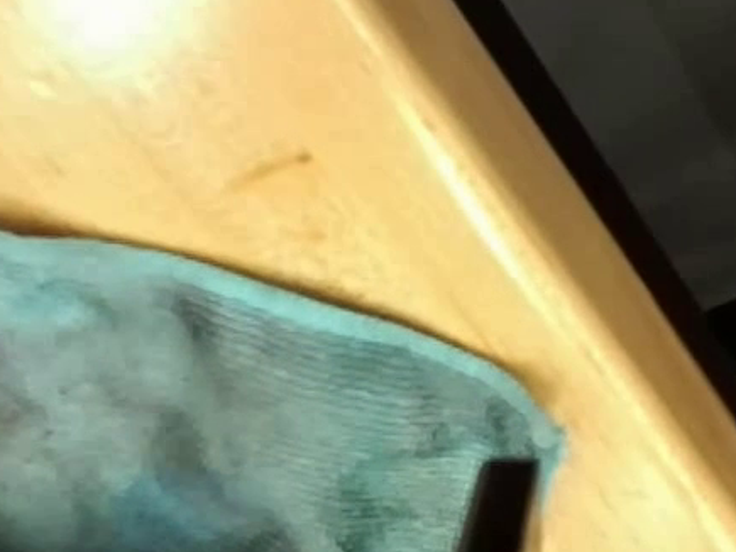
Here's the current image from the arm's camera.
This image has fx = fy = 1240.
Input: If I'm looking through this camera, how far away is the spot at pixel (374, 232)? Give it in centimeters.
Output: 24.5 cm
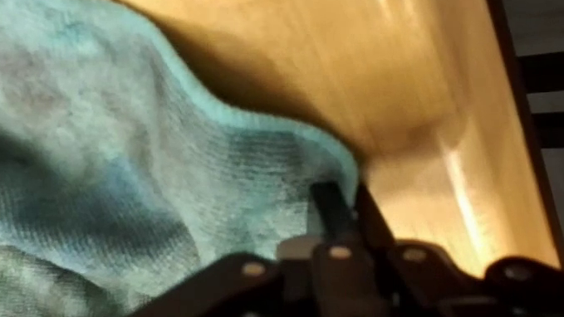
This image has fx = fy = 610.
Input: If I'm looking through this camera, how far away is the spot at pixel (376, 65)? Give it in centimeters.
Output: 13.3 cm
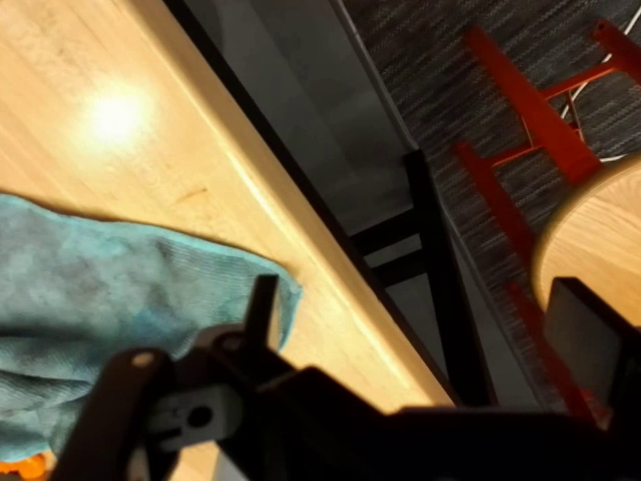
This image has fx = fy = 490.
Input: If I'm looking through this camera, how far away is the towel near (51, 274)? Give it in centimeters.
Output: 27.4 cm
